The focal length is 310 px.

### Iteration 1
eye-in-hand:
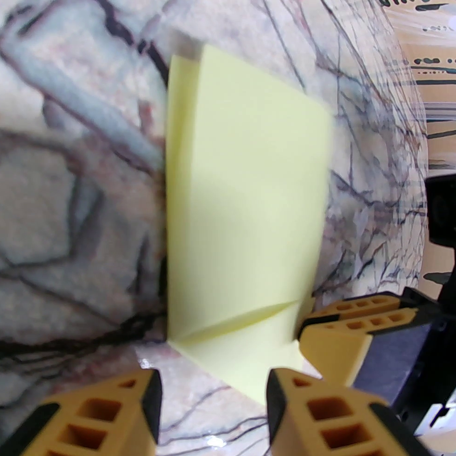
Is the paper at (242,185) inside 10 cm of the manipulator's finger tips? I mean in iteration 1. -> Yes

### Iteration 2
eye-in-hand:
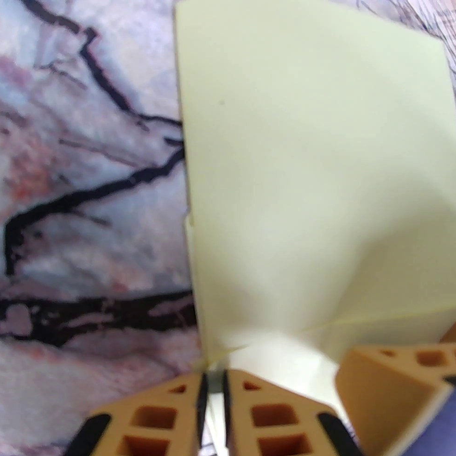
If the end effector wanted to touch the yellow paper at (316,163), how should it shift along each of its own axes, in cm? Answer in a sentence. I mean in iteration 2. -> The move that takes the tool tip to the yellow paper at (316,163), in its own frame, is 3.8 cm to the right, 5.9 cm up and 2.7 cm forward.
